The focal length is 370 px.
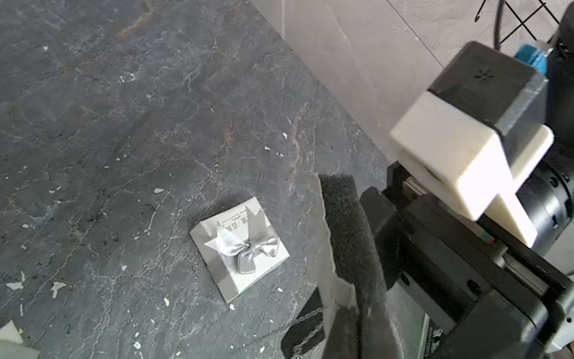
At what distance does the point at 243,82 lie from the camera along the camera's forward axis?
57.3 cm

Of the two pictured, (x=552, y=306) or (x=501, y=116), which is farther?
(x=552, y=306)

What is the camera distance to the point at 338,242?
9.6 cm

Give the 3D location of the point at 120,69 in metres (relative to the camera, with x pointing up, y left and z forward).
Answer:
(0.121, 0.186, 0.461)

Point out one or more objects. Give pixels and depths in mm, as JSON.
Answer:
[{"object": "silver ribbon bow", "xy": [242, 248], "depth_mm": 404}, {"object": "dark veined stone-look tabletop", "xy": [31, 60], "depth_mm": 408}]

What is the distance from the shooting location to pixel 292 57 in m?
0.691

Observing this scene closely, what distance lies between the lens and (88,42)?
0.454m

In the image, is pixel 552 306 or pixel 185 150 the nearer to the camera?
pixel 552 306

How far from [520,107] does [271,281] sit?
0.366m

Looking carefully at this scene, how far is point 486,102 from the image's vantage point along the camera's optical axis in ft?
0.363

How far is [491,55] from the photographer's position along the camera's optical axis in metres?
0.118

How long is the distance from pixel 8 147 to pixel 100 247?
0.355 ft

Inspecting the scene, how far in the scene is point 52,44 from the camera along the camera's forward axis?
1.402 ft

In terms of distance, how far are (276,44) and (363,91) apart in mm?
196

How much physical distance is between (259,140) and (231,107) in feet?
0.186

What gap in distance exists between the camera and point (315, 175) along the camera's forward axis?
1.856 feet

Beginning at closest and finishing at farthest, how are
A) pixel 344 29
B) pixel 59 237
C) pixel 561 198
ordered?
1. pixel 561 198
2. pixel 59 237
3. pixel 344 29

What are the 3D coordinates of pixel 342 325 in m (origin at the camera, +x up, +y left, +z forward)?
(-0.030, -0.013, 0.088)
